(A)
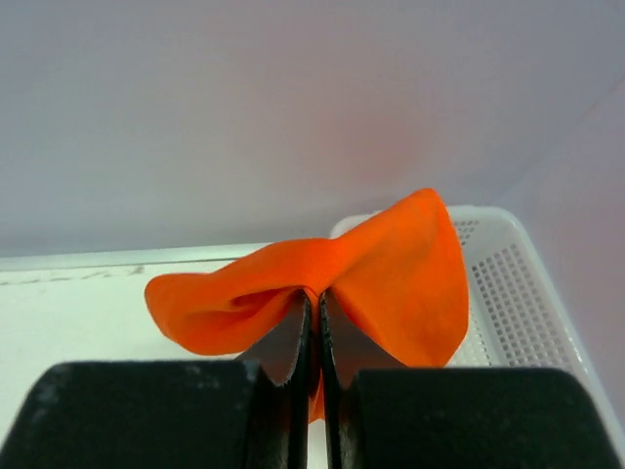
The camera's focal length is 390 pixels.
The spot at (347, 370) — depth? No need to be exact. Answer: approx. 74 mm
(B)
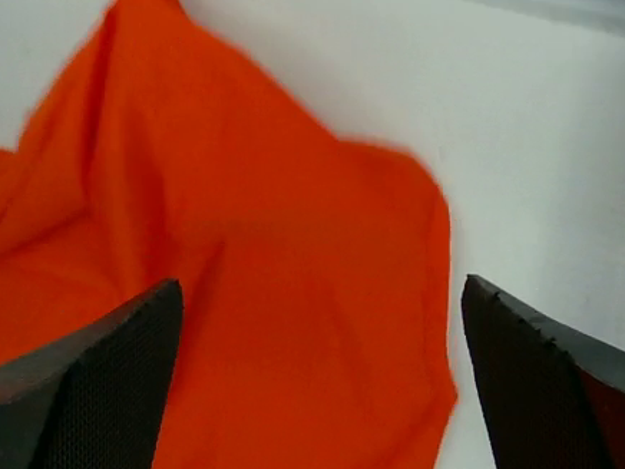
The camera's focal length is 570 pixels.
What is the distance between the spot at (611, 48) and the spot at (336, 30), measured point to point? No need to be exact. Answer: approx. 197 mm
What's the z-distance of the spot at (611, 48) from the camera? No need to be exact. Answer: approx. 388 mm
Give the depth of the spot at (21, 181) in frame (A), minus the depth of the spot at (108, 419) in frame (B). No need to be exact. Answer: 246 mm
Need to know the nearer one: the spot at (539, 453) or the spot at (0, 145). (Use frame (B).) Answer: the spot at (539, 453)
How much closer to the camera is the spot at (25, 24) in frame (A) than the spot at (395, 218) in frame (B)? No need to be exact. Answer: 152 mm
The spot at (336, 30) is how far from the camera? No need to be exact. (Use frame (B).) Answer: approx. 400 mm
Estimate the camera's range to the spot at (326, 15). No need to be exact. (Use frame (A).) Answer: approx. 259 mm
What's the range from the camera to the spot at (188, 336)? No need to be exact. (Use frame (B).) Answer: approx. 401 mm
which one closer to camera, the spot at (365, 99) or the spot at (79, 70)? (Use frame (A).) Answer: the spot at (79, 70)
